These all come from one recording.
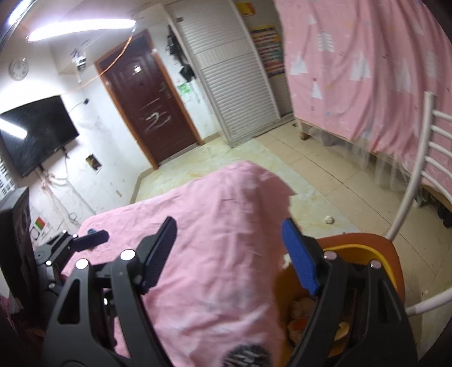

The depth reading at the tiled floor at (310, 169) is 131 cm.
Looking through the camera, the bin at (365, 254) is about 20 cm away.
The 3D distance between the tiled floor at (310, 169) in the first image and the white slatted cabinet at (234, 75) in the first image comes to 129 cm.
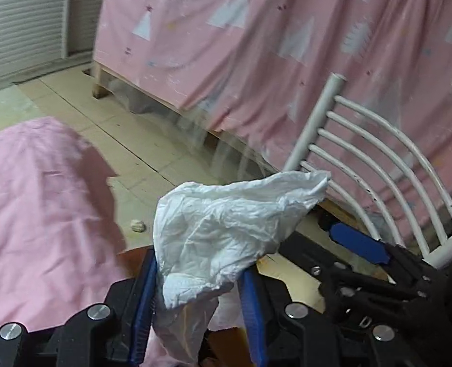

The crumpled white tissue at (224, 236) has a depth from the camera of 10 cm.
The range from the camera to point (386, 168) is 104 cm.
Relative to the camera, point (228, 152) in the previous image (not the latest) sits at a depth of 210 cm.
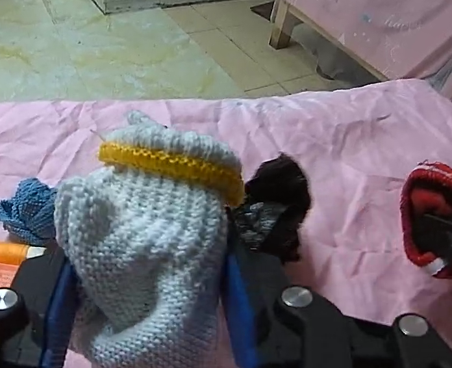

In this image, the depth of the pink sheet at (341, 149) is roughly 28 cm.
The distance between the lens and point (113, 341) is 9 cm.
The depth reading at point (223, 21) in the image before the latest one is 113 cm.
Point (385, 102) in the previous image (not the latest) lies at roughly 101 cm from the camera.
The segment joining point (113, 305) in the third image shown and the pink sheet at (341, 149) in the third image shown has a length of 23 cm.
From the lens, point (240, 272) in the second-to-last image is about 10 cm away.
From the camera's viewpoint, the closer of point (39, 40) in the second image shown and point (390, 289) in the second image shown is point (390, 289) in the second image shown.
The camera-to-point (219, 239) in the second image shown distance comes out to 10 cm.
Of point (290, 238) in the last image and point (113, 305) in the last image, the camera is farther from point (290, 238) in the last image.
